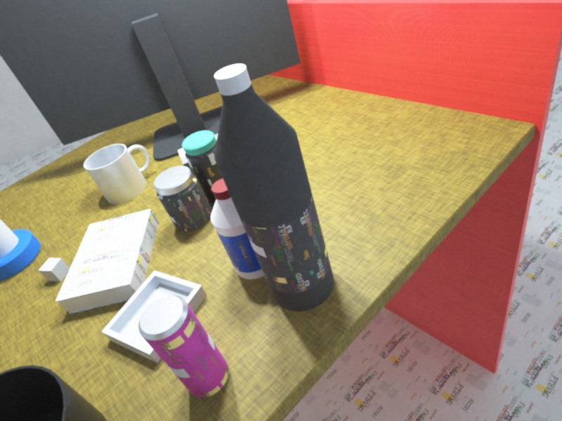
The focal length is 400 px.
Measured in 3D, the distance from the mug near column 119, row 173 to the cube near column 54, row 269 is nine inches.
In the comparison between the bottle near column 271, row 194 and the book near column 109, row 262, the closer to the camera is the bottle.
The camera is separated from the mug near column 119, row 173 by thirty-one inches.
